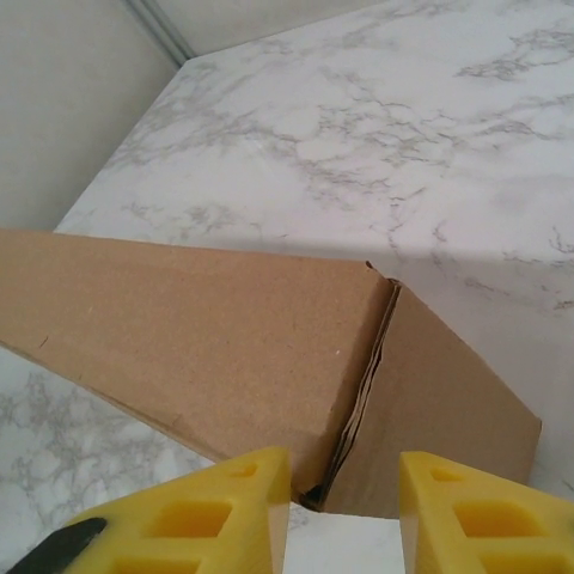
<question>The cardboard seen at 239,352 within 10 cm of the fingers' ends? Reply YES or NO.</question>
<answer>YES</answer>
